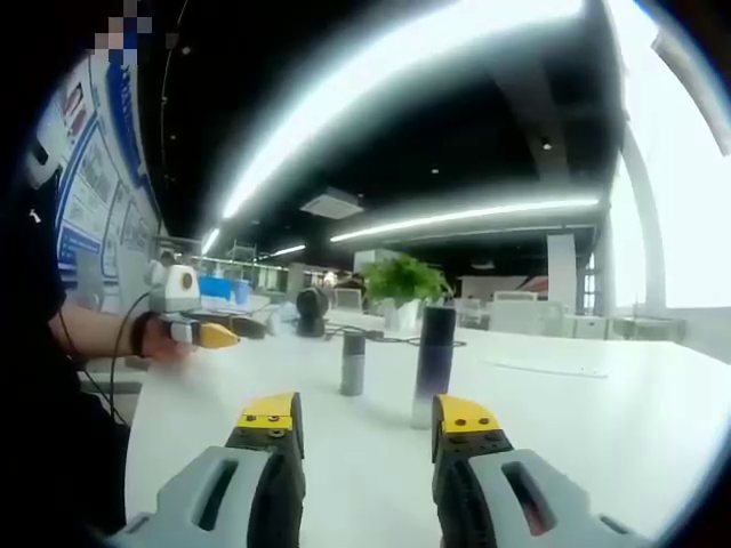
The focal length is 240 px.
Q: Would you say pixel x=484, y=255 or pixel x=404, y=412 is farther from the camera?
A: pixel x=484, y=255
Q: How far does the camera sit from pixel x=488, y=154 in meters?
A: 2.34 m
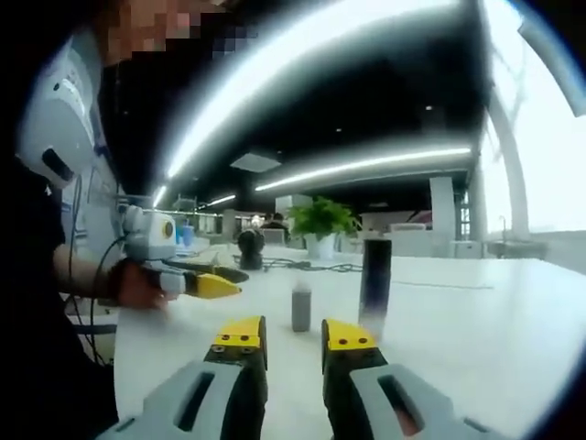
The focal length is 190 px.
Q: Would you say pixel x=154, y=250 or pixel x=356, y=293 is farther from the camera?
A: pixel x=356, y=293
Q: How far does the camera sit from pixel x=184, y=287 in meters?
A: 0.19 m
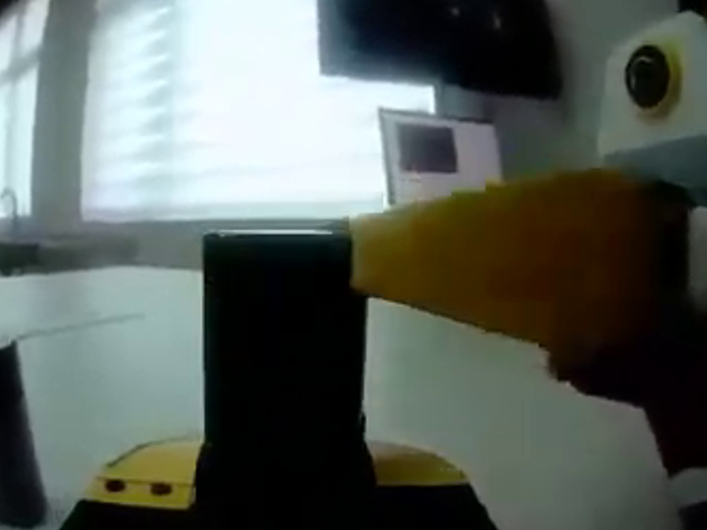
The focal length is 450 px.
Q: Would you say pixel x=15, y=226 or pixel x=550, y=47 is farther from the camera?
A: pixel x=15, y=226
Q: How far does the camera sit from pixel x=307, y=9 in meters?
A: 1.37 m
